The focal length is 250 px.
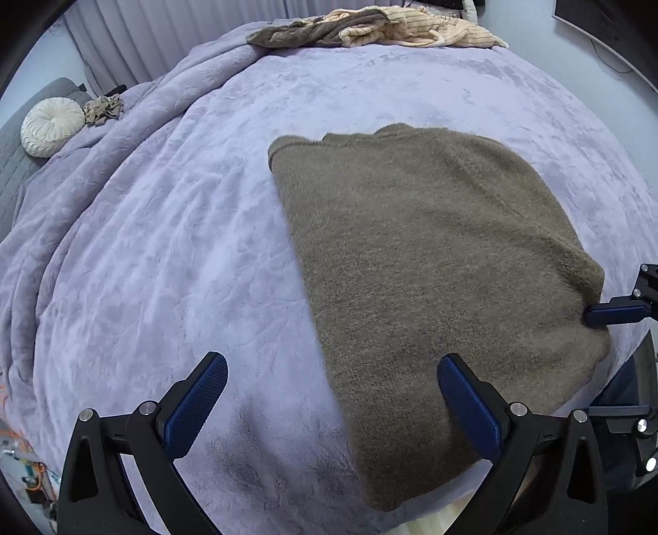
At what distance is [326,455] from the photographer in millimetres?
129

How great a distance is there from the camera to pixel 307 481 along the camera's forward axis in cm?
12.3

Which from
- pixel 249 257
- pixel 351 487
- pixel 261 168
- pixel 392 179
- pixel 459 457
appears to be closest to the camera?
pixel 459 457

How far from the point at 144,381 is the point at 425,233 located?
0.782 ft

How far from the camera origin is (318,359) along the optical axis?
15.4 cm

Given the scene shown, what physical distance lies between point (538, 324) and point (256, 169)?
28.4 centimetres

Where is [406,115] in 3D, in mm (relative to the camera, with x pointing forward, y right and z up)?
(269, 98, 215)

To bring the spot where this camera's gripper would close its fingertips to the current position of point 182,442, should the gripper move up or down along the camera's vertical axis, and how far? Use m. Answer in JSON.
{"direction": "down", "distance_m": 0.020}

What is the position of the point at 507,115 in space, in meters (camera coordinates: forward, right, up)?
(0.263, 0.278, 0.263)

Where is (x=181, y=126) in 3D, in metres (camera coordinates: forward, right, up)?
(0.333, -0.268, 0.277)

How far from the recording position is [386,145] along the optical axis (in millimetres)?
199

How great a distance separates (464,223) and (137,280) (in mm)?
292

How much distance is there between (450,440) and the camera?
0.298ft

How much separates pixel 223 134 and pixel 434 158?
28.5cm

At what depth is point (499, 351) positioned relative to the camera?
10.6cm

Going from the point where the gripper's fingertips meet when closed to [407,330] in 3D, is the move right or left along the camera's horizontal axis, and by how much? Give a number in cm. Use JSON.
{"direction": "right", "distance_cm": 3.6}

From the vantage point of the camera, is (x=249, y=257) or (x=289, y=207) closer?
(x=289, y=207)

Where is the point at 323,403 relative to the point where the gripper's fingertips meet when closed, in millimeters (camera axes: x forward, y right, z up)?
(12, -5, -39)

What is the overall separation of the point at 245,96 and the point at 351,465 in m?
0.507

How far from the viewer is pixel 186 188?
0.822 feet

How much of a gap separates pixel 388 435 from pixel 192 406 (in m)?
0.081

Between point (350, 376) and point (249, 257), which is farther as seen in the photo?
point (249, 257)

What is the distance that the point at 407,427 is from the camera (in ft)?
0.311

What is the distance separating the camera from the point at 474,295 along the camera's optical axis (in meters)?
0.122

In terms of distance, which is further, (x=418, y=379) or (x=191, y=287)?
(x=191, y=287)

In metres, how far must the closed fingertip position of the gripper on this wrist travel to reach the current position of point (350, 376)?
0.025

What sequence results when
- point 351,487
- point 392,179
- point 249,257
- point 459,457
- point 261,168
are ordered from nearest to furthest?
point 459,457
point 351,487
point 392,179
point 249,257
point 261,168
